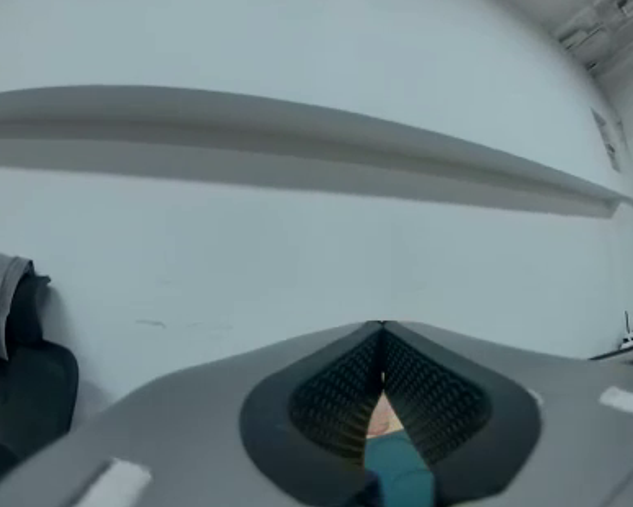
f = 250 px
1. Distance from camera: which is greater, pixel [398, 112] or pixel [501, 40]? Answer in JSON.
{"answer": "pixel [501, 40]"}
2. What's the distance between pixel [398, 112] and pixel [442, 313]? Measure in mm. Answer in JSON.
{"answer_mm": 626}
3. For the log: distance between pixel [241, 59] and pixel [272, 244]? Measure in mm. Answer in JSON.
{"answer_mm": 471}
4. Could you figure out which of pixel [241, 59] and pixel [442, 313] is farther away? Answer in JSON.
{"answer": "pixel [442, 313]"}
